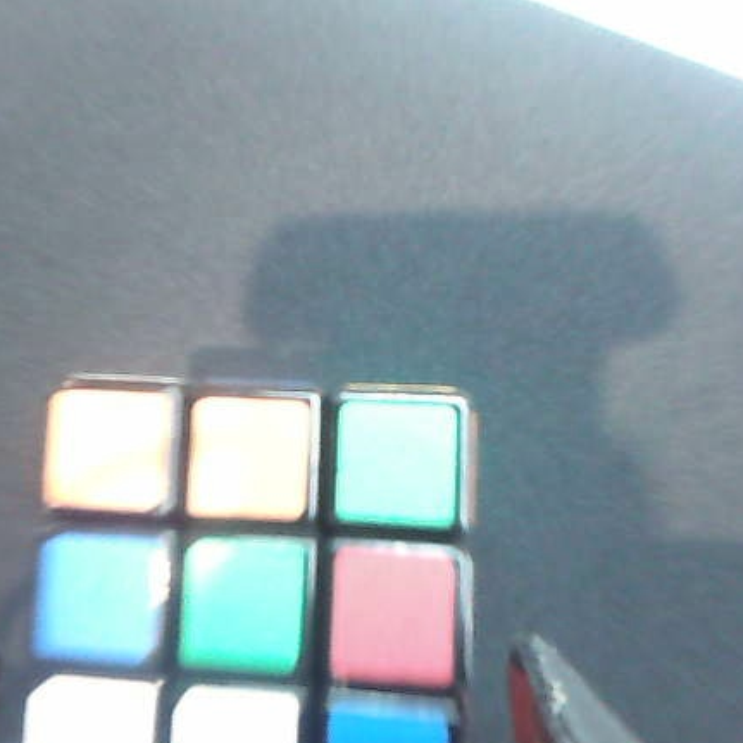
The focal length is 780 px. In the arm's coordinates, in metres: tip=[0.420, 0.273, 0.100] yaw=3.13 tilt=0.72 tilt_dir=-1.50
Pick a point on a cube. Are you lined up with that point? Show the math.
Cube: at (255, 530)
Where the gripper would land if it went straight down: (265, 650)
Gap right in the image ≈ -0.001 m
Gap up in the image ≈ 0.015 m
Image right, in the arm's axes = (cos(yaw), sin(yaw)) = (cos(3.13), sin(3.13)) = (-1.000, 0.012)
Image up, in the arm's axes = (-sin(yaw), cos(yaw)) = (-0.012, -1.000)
Move = gap right · image right + gap up · image up = -0.001 · (-1.000, 0.012) + 0.015 · (-0.012, -1.000) = (0.001, -0.015) m
Target = tip + move = (0.420, 0.273) + (0.001, -0.015) = (0.421, 0.258) m
Length of the move = √(0.001² + (-0.015)²) = 0.015 m
Lined up (within 0.02 m)? 0.015 < 0.02, so yes
